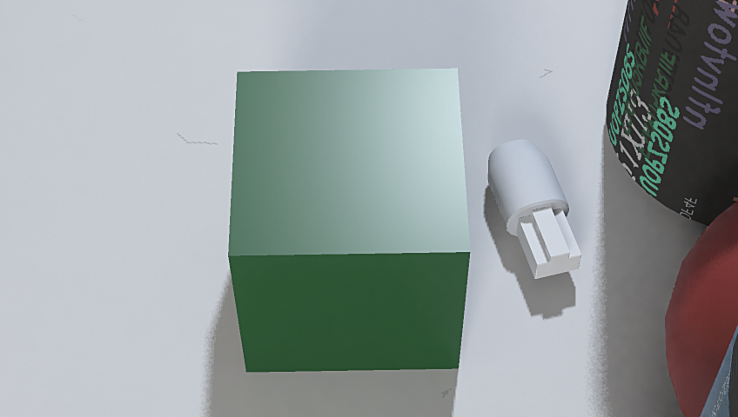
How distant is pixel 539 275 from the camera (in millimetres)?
354

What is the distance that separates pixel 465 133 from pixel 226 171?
2.59 inches

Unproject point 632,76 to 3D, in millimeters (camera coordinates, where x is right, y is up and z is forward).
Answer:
(65, 33, 351)

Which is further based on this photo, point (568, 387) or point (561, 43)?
point (561, 43)

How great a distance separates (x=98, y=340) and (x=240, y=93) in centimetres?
7.3

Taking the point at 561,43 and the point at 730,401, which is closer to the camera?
the point at 730,401

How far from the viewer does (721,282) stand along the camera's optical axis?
11.52 inches

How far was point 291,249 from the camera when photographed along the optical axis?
0.995 ft

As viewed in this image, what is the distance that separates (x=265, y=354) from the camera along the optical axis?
33.7 cm

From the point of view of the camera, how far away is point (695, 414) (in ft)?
0.99

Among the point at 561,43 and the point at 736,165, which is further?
the point at 561,43

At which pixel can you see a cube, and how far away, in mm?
(349, 220), 308 mm

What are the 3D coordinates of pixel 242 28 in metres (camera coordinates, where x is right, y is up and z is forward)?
(-0.037, 0.052, 0.410)

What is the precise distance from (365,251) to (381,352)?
0.142 feet

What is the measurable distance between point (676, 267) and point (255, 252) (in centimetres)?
11.9

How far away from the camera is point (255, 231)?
0.31 metres

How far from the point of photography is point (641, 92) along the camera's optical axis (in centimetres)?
34.8

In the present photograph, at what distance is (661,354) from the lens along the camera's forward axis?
0.35 m
